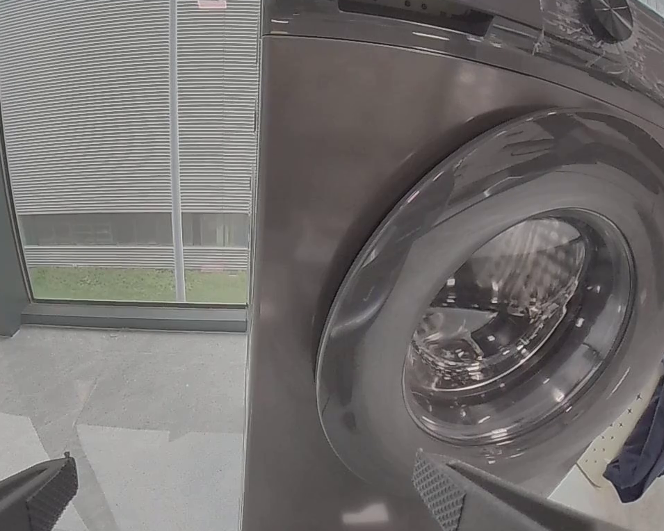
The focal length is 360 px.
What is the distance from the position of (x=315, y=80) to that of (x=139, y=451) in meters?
0.762

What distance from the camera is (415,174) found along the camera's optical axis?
29.3 cm

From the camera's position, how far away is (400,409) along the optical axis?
14.81 inches

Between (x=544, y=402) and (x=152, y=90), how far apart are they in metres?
1.075

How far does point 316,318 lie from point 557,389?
1.207 ft

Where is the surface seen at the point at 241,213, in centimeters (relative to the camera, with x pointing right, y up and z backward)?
(-26.1, 15.7, -103.7)

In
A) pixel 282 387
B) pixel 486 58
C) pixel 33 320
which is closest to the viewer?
pixel 486 58

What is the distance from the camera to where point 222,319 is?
3.566 ft

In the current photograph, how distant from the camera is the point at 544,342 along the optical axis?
51.2cm

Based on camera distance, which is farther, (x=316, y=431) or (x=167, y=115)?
(x=167, y=115)

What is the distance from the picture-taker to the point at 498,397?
1.620 feet

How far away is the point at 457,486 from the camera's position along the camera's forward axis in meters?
0.083

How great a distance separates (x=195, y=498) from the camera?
57.2 centimetres

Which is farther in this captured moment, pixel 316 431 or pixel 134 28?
pixel 134 28

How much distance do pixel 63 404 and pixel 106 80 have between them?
0.874 meters

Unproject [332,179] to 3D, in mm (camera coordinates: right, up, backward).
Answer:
(1, 66, -280)

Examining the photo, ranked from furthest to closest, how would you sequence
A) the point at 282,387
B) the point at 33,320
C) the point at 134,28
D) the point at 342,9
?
the point at 33,320 > the point at 134,28 > the point at 282,387 > the point at 342,9

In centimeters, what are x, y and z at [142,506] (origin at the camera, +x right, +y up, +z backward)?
(-32.8, -45.4, -52.5)

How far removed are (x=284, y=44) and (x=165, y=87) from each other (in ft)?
2.640

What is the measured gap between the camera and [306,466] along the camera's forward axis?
1.363 ft

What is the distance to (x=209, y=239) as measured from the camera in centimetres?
104.3

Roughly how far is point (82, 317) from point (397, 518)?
3.425 ft

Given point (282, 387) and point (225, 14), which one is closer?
point (282, 387)
